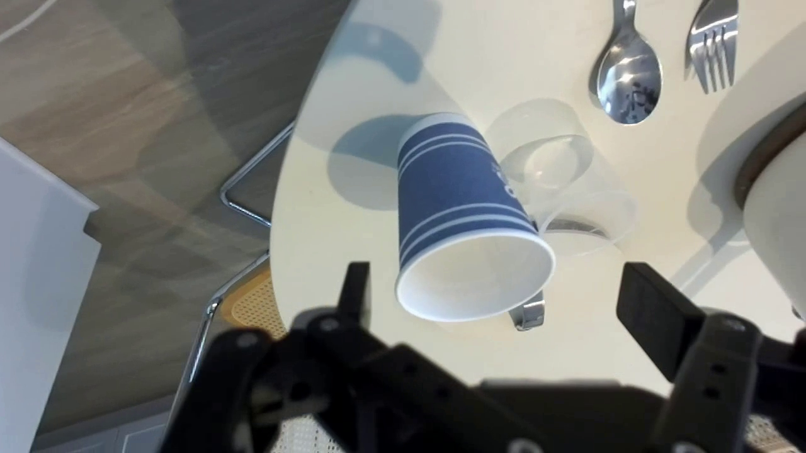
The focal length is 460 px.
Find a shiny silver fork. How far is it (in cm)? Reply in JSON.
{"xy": [715, 51], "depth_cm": 28.8}
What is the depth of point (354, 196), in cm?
36.1
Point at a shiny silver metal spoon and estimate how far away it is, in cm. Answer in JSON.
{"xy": [630, 78], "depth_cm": 28.7}
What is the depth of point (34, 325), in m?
1.177
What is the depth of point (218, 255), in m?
1.717
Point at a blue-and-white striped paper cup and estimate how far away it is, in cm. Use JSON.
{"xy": [454, 182], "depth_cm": 26.3}
